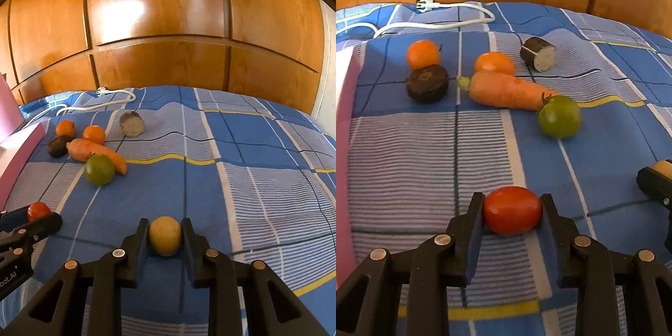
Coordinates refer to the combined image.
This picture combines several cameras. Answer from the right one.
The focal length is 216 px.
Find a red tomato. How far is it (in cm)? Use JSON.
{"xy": [512, 209], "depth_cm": 10.2}
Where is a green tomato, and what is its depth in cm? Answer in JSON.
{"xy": [559, 116], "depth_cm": 15.0}
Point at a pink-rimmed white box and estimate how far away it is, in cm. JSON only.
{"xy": [341, 123], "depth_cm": 12.7}
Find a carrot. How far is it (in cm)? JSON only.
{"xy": [506, 90], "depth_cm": 17.0}
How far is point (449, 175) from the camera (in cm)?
13.6
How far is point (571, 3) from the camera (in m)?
0.41
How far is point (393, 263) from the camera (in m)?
0.07
